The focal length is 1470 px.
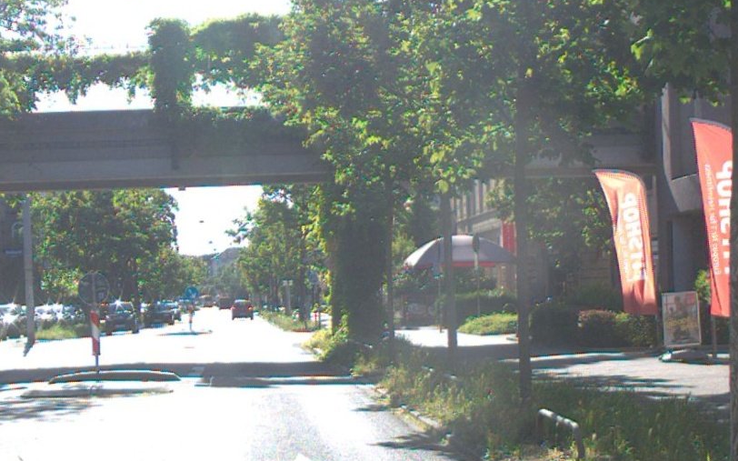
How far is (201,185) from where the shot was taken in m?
42.6

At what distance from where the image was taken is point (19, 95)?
141 ft

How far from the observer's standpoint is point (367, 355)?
31247 millimetres

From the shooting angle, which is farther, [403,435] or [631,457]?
[403,435]

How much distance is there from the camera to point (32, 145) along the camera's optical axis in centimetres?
3847

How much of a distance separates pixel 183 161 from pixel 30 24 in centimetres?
778

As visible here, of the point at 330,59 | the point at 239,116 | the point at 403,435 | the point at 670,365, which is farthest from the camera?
the point at 239,116

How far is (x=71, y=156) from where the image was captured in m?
38.7

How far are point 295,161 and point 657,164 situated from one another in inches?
377

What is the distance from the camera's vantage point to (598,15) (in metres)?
14.1

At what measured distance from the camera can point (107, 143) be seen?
127ft

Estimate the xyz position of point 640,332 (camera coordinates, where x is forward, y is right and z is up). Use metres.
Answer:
(29.52, 5.38, -1.94)

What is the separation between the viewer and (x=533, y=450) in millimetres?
13092

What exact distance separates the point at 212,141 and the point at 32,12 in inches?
223

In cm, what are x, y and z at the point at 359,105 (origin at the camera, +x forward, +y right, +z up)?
(2179, -15, 176)

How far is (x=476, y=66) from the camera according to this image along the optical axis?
14462mm

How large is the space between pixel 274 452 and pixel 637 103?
5.24 meters

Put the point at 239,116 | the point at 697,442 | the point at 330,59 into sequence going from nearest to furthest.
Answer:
the point at 697,442, the point at 330,59, the point at 239,116

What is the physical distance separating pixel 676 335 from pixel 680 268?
10.3 metres

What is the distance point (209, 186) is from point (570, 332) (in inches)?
564

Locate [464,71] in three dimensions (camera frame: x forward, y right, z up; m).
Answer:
(14.45, 0.93, 1.48)

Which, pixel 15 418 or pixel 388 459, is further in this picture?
pixel 15 418

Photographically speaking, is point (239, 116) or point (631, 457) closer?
point (631, 457)
